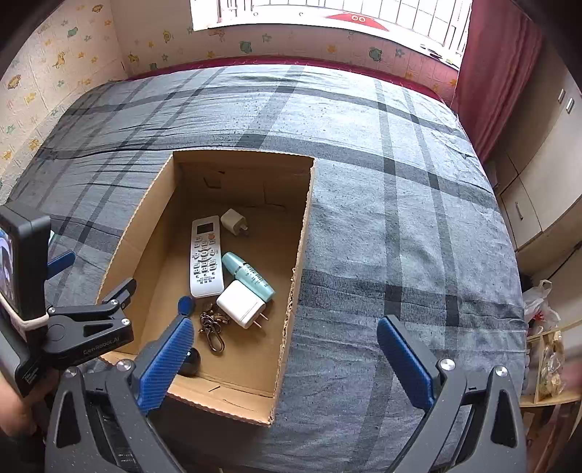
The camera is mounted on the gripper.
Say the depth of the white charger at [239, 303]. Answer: 26.8 cm
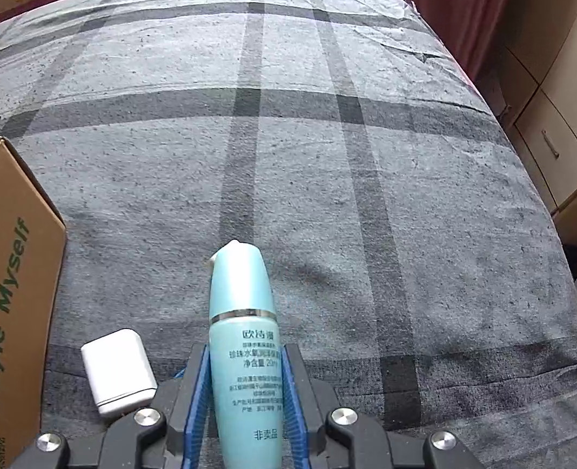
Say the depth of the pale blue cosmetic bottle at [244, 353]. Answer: 10.6 cm
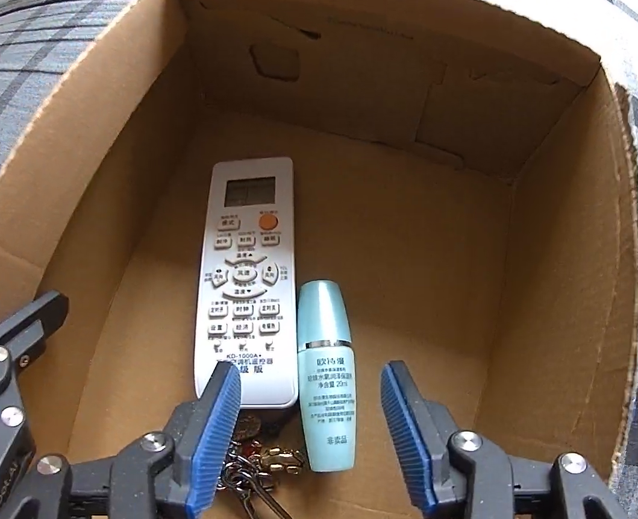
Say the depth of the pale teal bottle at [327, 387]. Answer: 15.0 cm
